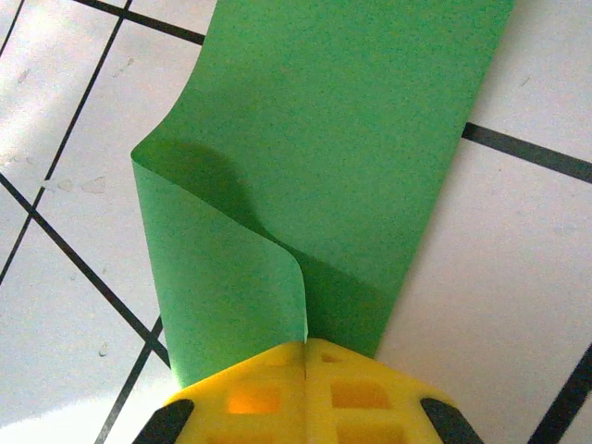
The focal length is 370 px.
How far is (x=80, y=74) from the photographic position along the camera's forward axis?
0.558ft

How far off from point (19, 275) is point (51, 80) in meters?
0.10

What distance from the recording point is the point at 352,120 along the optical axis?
9.9cm

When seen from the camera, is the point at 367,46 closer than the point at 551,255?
No

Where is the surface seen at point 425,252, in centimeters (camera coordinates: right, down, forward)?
(3.1, 0.6, 8.7)

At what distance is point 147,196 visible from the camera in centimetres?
12.7

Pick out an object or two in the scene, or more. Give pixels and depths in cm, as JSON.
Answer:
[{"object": "curled paper", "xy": [351, 138], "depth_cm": 9.9}]

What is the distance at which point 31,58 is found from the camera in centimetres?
19.4

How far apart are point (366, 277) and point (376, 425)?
1.55 inches

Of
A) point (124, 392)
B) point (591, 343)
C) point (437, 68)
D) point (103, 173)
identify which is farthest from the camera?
point (103, 173)

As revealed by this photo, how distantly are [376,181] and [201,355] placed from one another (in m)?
0.07

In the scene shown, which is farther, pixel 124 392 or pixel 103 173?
pixel 103 173

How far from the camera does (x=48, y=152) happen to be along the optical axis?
17.2cm

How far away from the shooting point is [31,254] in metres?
0.17

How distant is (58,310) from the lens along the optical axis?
150 millimetres

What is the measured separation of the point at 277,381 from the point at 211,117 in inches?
3.49

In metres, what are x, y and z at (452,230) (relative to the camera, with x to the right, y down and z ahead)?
(0.037, 0.001, 0.085)

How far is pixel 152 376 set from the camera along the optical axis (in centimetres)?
12.1
